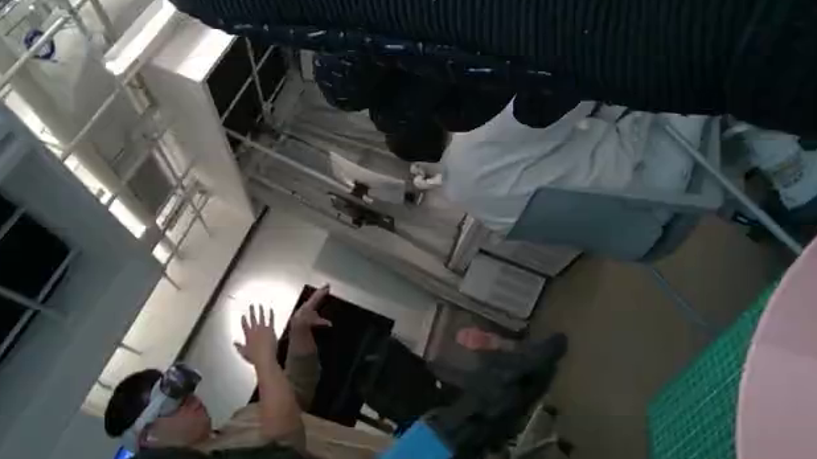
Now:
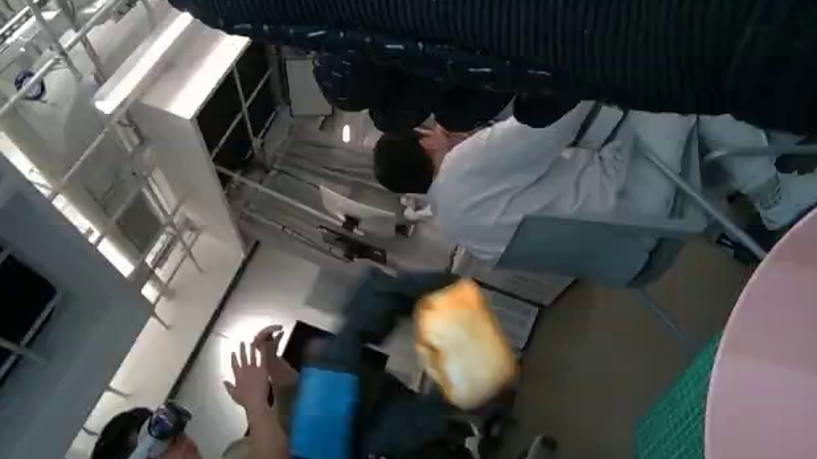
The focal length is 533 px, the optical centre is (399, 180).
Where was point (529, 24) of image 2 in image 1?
on the gripper
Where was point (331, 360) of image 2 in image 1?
moved
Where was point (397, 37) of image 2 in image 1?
on the gripper
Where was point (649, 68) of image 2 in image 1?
on the gripper
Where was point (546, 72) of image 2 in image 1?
on the gripper
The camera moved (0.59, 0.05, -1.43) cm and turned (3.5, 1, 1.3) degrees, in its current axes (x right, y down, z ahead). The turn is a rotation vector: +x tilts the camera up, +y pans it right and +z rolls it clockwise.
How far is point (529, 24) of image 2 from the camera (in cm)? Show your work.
Match in image 1: it moves with the camera, so can't triangulate
Depth ≈ 8.1 cm
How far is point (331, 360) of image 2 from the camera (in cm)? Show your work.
Match in image 1: it moved, so can't triangulate
Depth ≈ 30.0 cm
